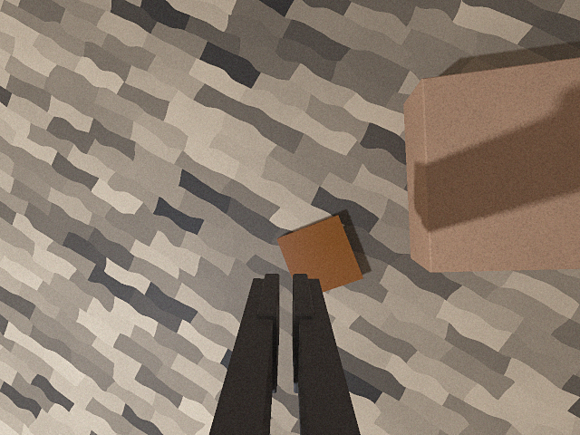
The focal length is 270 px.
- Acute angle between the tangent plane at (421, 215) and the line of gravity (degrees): 0 degrees
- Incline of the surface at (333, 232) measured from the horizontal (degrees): 0 degrees
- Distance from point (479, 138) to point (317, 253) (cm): 12.5 cm
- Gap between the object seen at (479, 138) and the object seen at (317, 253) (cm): 3.8 cm
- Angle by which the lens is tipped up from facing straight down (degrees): 10 degrees
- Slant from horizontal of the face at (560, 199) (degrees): 0 degrees
